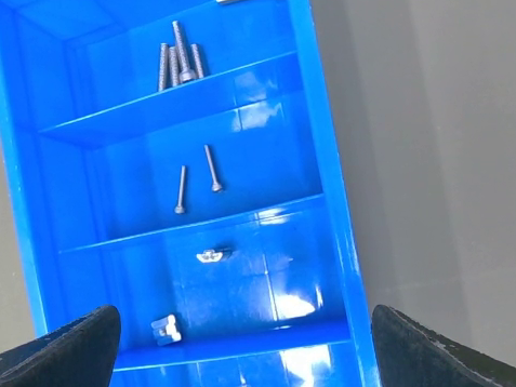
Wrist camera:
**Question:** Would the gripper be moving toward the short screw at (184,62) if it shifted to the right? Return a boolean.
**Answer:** False

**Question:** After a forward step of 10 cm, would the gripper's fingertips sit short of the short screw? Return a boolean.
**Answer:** True

